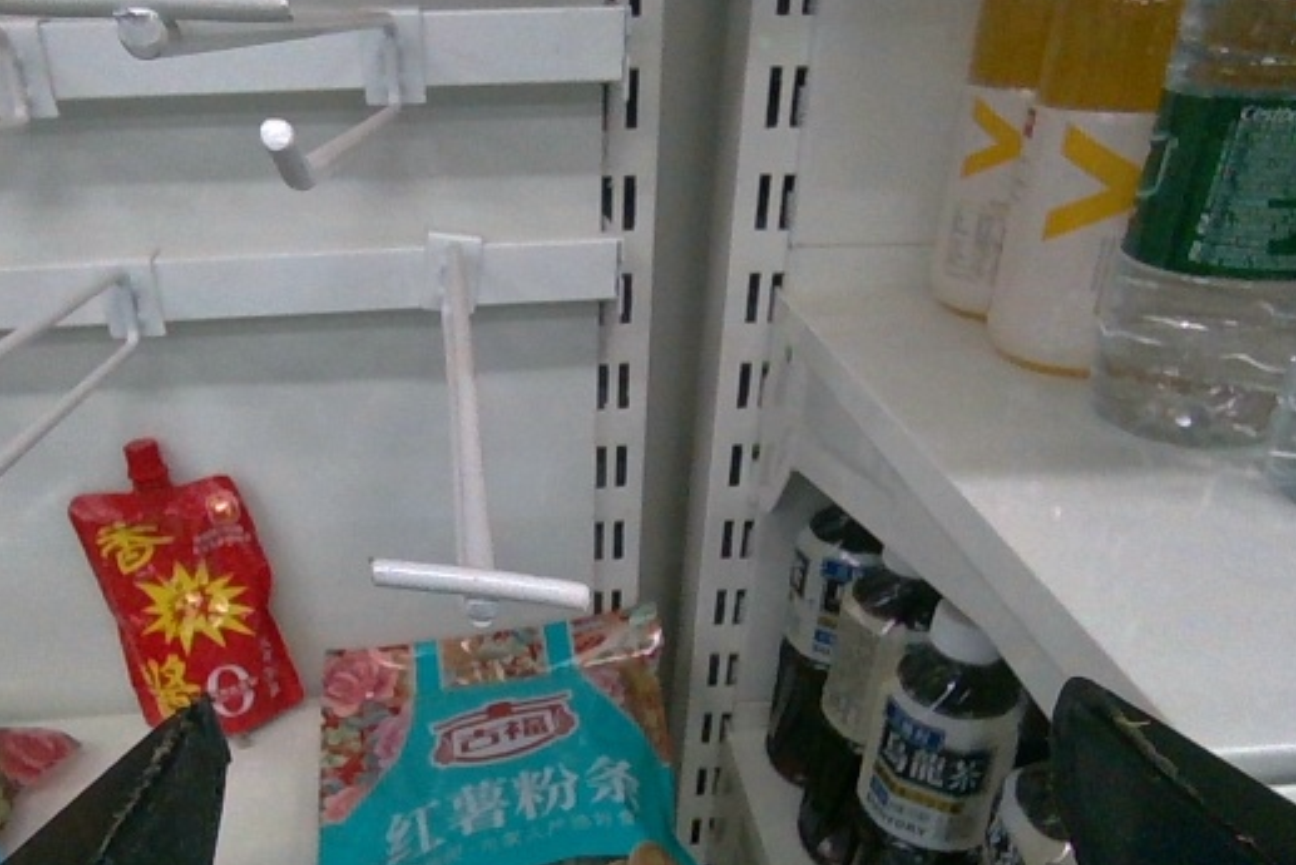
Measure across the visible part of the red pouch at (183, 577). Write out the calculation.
Physical size ≈ 17.6 cm
Opposite edges: (133, 442), (241, 734)
Apparent size = sqrt((241 - 133)^2 + (734 - 442)^2) = 311 px
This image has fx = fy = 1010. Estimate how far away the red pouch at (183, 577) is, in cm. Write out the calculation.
Depth = focal length * physical size / apparent size = 1010 * 17.6 / 311 = 57.2 cm
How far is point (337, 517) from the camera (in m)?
0.557
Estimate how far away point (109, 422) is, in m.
0.513
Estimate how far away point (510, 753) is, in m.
0.506
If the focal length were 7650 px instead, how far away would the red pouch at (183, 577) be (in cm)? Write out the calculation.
Depth = focal length * physical size / apparent size = 7650 * 17.6 / 311 = 432.9 cm
